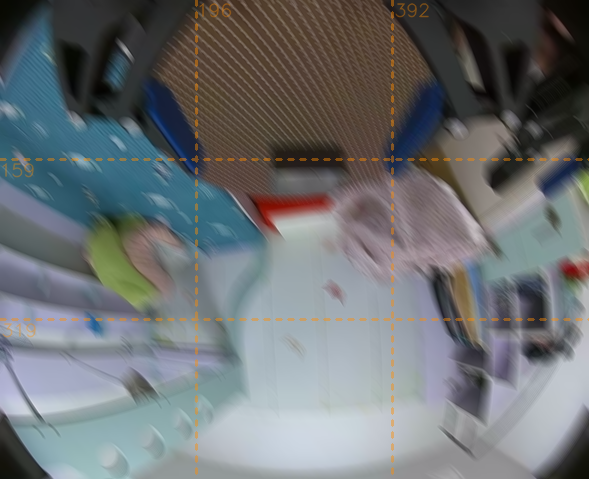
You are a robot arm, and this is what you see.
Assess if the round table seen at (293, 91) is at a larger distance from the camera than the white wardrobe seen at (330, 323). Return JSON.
{"result": false}
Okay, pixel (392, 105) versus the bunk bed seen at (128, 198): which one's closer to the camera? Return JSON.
{"result": "pixel (392, 105)"}
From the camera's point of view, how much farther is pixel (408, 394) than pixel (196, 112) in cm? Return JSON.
{"result_cm": 97.4}
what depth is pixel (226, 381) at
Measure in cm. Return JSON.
{"result_cm": 125.2}
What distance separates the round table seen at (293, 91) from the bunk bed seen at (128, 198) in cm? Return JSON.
{"result_cm": 109.5}
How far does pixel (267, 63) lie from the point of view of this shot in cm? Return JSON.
{"result_cm": 24.0}
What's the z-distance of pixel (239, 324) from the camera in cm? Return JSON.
{"result_cm": 163.3}
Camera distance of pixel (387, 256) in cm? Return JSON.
{"result_cm": 111.6}
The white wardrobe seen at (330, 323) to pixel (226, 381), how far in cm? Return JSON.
{"result_cm": 84.7}
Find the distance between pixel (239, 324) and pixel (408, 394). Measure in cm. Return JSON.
{"result_cm": 144.4}
